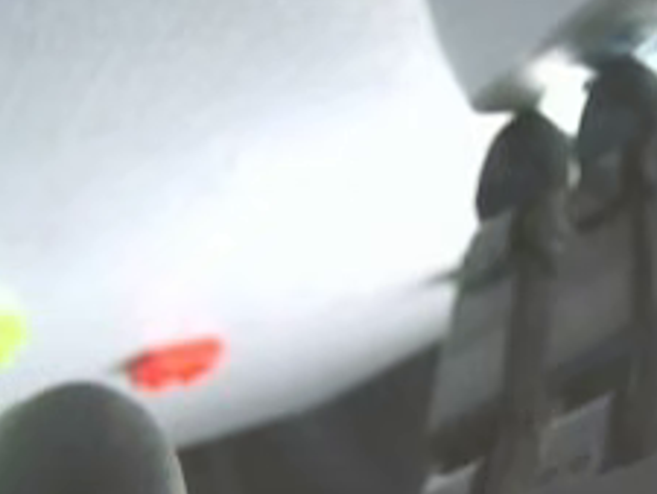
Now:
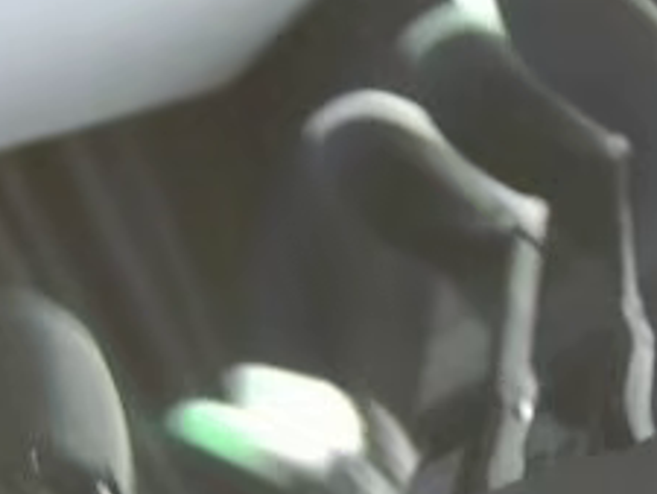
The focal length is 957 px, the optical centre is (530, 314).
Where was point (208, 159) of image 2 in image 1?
[297, 473]
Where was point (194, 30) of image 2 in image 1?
[332, 372]
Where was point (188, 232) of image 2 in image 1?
out of view
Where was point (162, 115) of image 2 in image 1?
[261, 429]
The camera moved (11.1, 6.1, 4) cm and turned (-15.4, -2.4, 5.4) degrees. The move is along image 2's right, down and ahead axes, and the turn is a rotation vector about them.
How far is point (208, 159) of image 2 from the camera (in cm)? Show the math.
Match in image 1: (297, 473)
Lens distortion: small
Corrected for the turn = (297, 473) rotated by (15.4, 2.4, -5.4) degrees = (345, 233)
Disparity in x = 345 - 208 = 137 px
Pixels from centre = 345 - 530 = -185 px
Depth = (focal length * move right - pixels from centre * move ahead) / disparity = (957 * 11.1 - (-185) * 4) / 137 = (10622.7 - (-740)) / 137 = 11362.7 / 137 = 82.9 cm
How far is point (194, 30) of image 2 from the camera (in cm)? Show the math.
Match in image 1: (332, 372)
Lens distortion: small
Corrected for the turn = (332, 372) rotated by (15.4, 2.4, -5.4) degrees = (365, 130)
Disparity in x = 365 - 194 = 171 px
Pixels from centre = 365 - 530 = -165 px
Depth = (focal length * move right - pixels from centre * move ahead) / disparity = (957 * 11.1 - (-165) * 4) / 171 = (10622.7 - (-660)) / 171 = 11282.7 / 171 = 66.0 cm
